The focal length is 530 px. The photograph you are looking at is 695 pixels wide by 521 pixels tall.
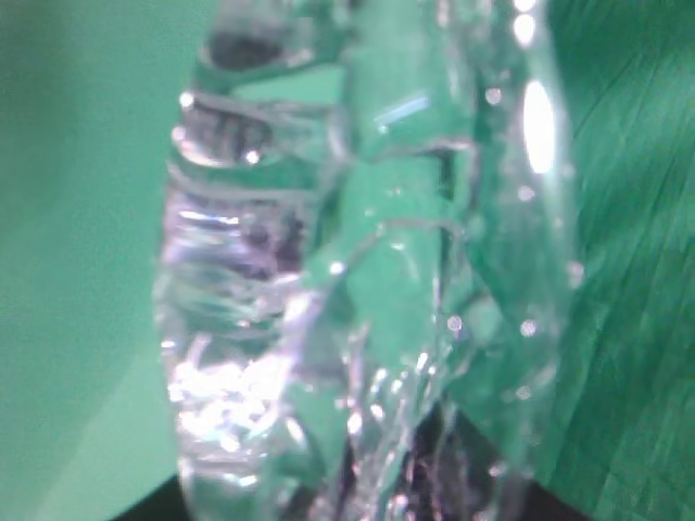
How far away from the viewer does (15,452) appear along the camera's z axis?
170 mm

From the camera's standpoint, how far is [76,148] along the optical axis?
163 mm

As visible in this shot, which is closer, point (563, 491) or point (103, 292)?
point (103, 292)

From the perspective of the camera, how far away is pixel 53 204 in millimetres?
161

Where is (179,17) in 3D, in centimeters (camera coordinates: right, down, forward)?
(-6.0, -7.8, 18.8)

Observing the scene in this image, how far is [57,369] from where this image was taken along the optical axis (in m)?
0.18

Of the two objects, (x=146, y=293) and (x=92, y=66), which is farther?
(x=146, y=293)

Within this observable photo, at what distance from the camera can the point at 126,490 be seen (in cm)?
21.6

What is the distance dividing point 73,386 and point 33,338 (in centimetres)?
2.7

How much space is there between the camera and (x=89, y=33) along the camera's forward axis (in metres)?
0.16

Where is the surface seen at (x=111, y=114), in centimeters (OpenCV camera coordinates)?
(-7.6, -4.1, 17.2)

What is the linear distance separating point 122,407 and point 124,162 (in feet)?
0.31

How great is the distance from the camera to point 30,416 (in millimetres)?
172

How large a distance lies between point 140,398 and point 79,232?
7.9cm

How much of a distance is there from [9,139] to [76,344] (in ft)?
0.24

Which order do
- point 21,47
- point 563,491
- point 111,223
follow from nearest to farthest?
point 21,47, point 111,223, point 563,491

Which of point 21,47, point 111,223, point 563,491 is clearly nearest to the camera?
point 21,47

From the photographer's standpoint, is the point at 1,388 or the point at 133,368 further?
the point at 133,368

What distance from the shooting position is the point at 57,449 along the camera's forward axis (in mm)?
185

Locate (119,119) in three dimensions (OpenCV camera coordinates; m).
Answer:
(-0.075, -0.040, 0.175)

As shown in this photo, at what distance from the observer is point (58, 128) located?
157mm

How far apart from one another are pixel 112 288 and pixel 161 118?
6.3cm

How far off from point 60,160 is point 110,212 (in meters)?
0.03
